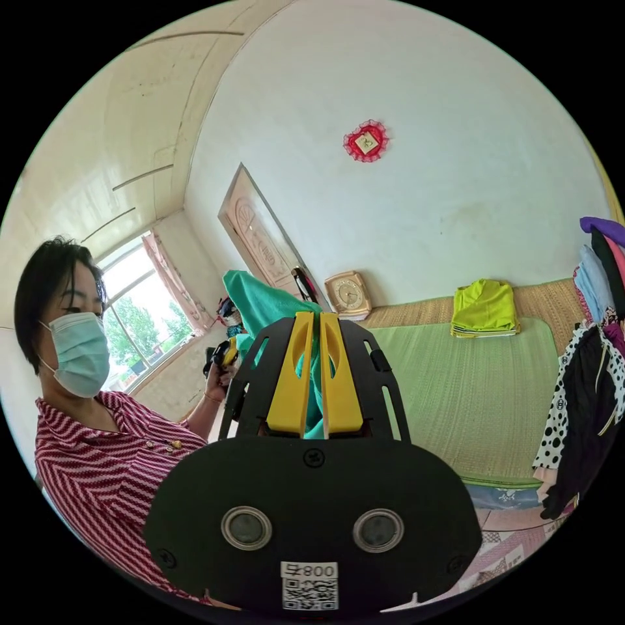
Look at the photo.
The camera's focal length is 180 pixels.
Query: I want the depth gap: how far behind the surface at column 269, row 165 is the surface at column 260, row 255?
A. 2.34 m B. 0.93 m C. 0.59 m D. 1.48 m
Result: B.
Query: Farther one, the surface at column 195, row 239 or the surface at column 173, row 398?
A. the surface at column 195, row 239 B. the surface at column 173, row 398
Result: A.
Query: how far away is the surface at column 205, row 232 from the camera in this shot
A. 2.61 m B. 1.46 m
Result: A.
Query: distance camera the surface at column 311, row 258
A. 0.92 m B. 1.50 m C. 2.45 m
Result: B.
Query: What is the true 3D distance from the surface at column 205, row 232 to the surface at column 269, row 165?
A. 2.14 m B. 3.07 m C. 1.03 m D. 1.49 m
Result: A.
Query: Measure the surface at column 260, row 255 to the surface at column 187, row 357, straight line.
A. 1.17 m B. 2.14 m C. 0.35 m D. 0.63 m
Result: B.
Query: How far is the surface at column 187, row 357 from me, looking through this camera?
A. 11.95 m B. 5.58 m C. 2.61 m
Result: C.
